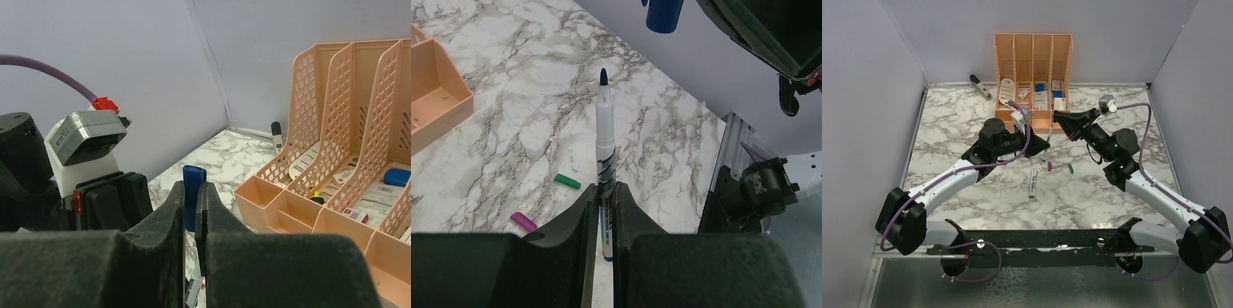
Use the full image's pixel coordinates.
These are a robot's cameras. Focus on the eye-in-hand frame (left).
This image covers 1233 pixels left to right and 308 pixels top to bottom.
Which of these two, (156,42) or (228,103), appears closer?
(156,42)

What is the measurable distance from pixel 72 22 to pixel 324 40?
58.0 cm

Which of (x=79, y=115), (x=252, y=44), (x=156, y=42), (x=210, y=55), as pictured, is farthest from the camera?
(x=210, y=55)

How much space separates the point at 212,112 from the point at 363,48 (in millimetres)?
526

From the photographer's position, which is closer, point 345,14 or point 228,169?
point 345,14

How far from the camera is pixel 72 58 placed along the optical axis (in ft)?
2.028

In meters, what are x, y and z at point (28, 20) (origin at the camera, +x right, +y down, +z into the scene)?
(-0.391, -0.295, 0.549)

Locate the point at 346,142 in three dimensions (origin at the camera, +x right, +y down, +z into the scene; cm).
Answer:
(32.7, -3.1, 58.8)

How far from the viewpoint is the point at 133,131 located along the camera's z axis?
76.4 centimetres

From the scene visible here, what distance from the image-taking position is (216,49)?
0.809 metres

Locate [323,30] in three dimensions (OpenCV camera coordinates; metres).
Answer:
(0.244, -0.261, 0.523)

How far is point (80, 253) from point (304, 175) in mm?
521

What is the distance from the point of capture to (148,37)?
71.6 cm

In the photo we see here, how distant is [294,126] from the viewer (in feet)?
1.877

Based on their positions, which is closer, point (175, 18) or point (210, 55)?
point (175, 18)

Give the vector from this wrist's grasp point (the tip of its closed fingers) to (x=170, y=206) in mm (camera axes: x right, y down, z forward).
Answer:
(-8, 2, -48)

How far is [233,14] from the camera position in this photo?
679 millimetres

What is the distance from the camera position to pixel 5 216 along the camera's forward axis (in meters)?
0.246

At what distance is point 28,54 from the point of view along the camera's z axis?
1.851ft

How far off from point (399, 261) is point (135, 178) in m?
0.384

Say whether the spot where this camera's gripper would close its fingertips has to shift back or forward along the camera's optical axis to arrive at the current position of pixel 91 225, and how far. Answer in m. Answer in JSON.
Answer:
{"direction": "forward", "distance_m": 0.043}

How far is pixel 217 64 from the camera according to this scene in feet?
2.769

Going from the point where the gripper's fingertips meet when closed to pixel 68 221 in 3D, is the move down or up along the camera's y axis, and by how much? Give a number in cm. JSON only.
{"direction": "down", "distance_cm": 3.3}

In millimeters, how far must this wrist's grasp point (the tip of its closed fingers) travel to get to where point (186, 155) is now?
758

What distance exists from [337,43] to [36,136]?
0.545m

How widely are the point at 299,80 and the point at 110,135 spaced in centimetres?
46.6

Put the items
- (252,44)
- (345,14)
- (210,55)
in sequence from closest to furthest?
(345,14)
(252,44)
(210,55)
